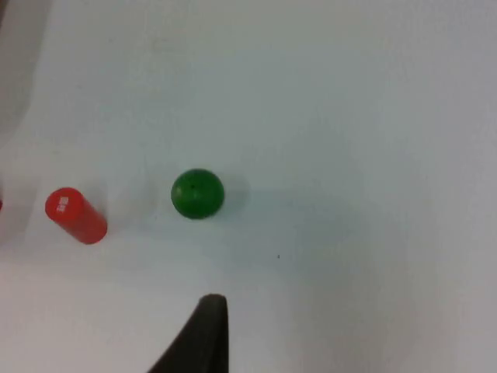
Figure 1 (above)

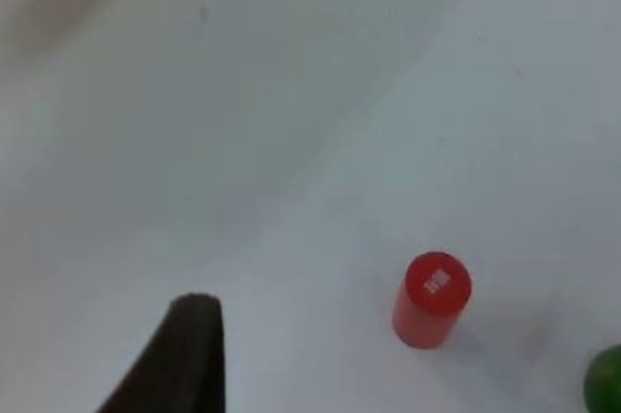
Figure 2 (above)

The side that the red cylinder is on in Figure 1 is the left.
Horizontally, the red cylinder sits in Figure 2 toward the right.
